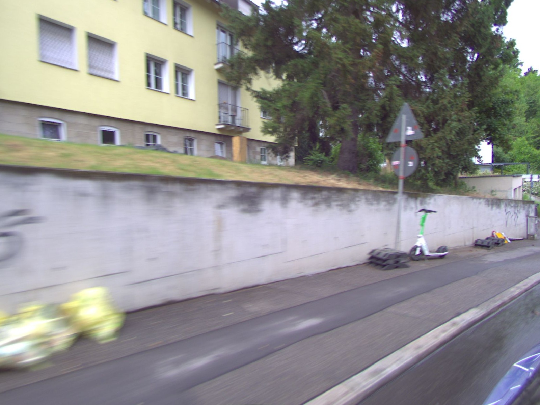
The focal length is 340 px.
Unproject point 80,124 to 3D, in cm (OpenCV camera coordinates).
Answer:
(-656, -259, 1125)

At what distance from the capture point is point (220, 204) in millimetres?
4535

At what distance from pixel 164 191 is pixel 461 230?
936cm

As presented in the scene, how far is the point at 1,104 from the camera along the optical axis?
9.37 meters

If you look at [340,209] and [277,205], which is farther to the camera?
[340,209]

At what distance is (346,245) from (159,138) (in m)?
10.3

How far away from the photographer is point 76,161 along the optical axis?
491 centimetres

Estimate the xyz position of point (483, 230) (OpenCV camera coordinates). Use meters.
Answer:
(7.04, 0.89, 11.39)

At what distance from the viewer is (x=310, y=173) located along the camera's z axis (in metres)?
9.65

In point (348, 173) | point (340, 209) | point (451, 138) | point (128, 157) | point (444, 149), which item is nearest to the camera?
point (128, 157)

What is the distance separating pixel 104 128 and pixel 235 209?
9596 mm

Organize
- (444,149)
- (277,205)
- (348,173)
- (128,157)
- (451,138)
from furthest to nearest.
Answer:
(348,173) > (444,149) > (451,138) > (128,157) > (277,205)

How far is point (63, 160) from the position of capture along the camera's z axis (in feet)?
15.6

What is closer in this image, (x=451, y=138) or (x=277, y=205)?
(x=277, y=205)

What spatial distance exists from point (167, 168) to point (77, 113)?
7.51 meters

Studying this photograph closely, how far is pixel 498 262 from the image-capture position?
7910mm

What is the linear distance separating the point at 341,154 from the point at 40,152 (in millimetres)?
10511

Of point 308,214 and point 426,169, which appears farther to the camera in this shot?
point 426,169

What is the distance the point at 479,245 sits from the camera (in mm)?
10423

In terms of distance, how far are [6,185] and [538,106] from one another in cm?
8857

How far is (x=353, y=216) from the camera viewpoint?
6.69m

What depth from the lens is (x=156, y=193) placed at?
3.89 m

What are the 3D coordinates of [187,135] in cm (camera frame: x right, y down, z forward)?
(-382, -300, 1532)
